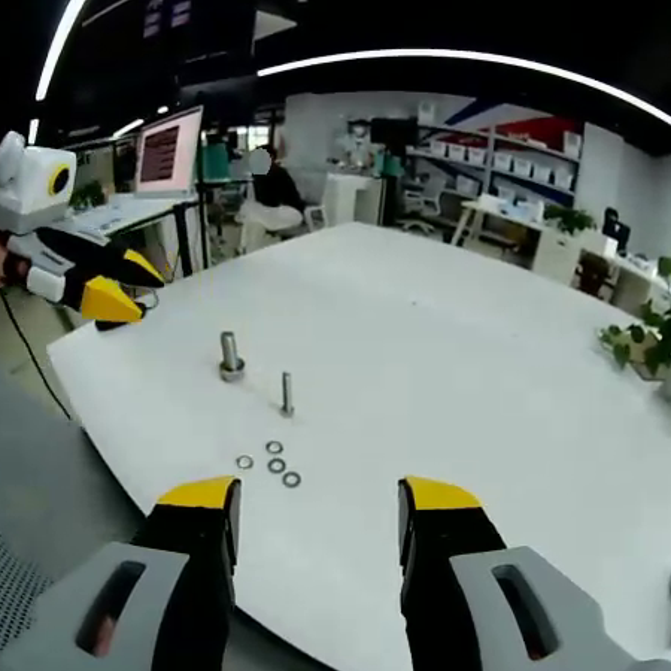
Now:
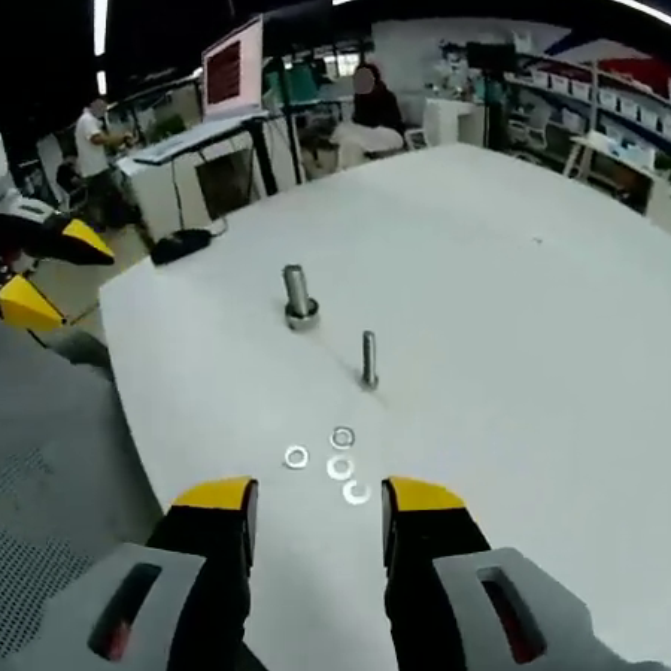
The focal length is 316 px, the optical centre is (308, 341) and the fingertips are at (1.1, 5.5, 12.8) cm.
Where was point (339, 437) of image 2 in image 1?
[271, 447]
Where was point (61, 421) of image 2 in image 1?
[43, 447]
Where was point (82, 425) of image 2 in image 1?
[57, 454]
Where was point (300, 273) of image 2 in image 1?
[232, 338]
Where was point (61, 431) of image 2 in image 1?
[45, 455]
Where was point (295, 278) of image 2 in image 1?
[229, 341]
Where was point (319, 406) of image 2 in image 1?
[254, 429]
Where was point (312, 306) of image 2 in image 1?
[239, 363]
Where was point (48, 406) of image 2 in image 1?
[32, 433]
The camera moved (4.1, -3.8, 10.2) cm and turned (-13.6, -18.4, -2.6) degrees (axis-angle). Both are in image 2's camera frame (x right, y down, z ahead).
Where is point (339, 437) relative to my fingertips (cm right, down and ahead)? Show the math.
In image 1: (271, 447)
Lens distortion: small
Without the rotation = (271, 447) rotated by (13.6, 18.4, 2.6) degrees = (370, 369)
Shift in y = 369 - 437 = -68 px
Pixels from centre = 369 - 341 = 28 px
Depth = (focal length * move down - pixels from centre * move ahead) / shift = (316 * (-3.8) - 28 * 10.2) / (-68) = (-1200.8 - 285.6) / (-68) = -1486.4 / (-68) = 21.9 cm
Right of the camera ~ 2.2 cm
Down from the camera ~ 6.9 cm
From the fingertips = (right, down, depth) - fingertips = (2.2, 6.9, 21.9) - (1.1, 5.5, 12.8) = (1.1, 1.4, 9.1) cm
Would the fingertips close on that exact spot? no
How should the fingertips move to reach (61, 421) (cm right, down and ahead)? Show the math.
In image 1: (43, 447)
Lens distortion: too large to triangulate
Estimated depth ~ 22.1 cm
Right of the camera ~ -23.0 cm
Down from the camera ~ 7.5 cm
From the fingertips = (right, down, depth) - fingertips = (-23.0, 7.5, 22.1) - (1.1, 5.5, 12.8) = (-24.1, 2.0, 9.3) cm
Would the fingertips close on that exact spot? no
